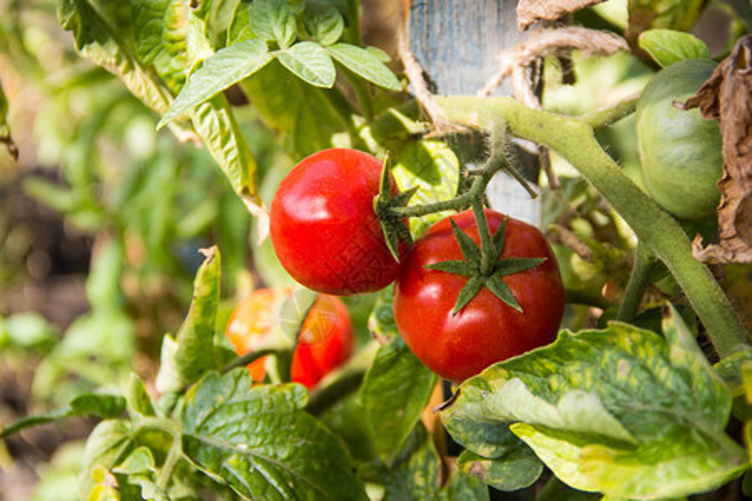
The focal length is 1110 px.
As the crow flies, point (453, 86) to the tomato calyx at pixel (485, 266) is 10.9 centimetres.
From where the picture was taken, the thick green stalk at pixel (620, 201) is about 39.1 centimetres away.
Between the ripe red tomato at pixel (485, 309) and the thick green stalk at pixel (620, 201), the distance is 6.1 centimetres.
